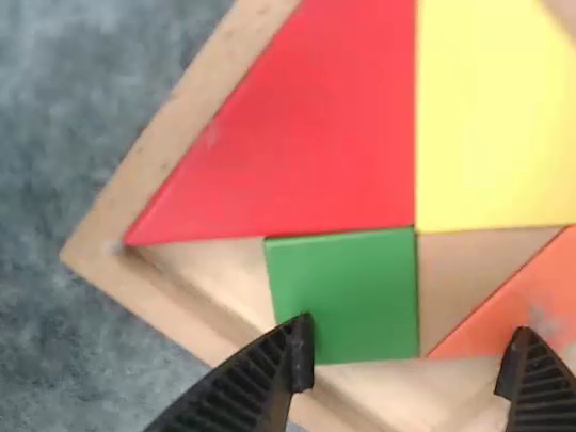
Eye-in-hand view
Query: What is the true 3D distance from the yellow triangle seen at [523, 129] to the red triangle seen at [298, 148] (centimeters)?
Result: 5.1 cm
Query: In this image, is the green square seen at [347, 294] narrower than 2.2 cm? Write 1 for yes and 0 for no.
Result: 0
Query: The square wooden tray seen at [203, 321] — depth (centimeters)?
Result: 12.8 cm
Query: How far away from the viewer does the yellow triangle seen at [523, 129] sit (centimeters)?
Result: 11.0 cm
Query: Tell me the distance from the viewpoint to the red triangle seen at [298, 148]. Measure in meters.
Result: 0.112 m
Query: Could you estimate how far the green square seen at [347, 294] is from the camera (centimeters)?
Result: 12.8 cm
